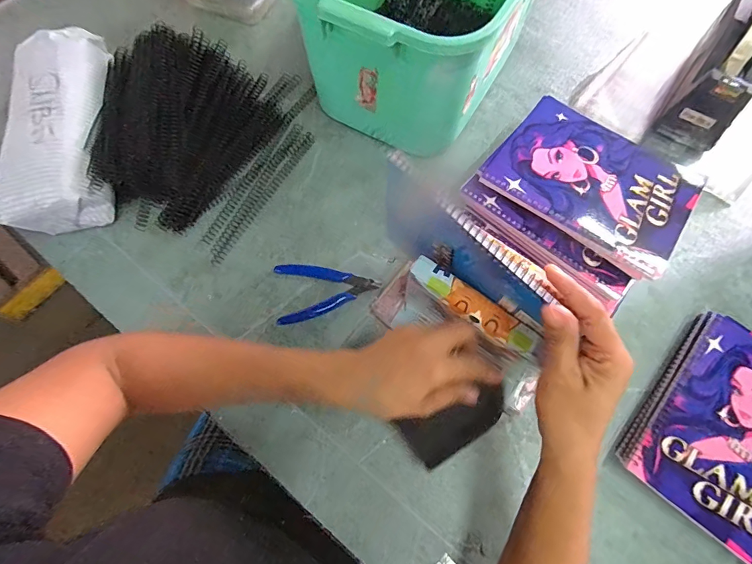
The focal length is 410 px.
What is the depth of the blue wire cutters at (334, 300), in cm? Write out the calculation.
Endpoints: (276, 323), (381, 283)
Physical size ≈ 13.2 cm
Size in pixels = √((381 − 276)² + (323 − 283)²) = 112 px
Distance = focal length × physical size ÷ size in pixels = 410 × 13.2 ÷ 112 = 48.3 cm
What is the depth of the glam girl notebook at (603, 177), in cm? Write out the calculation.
Endpoints: (508, 136), (677, 243)
Physical size ≈ 21.3 cm
Size in pixels = √((677 − 508)² + (243 − 136)²) = 200 px
Distance = focal length × physical size ÷ size in pixels = 410 × 21.3 ÷ 200 = 43.7 cm
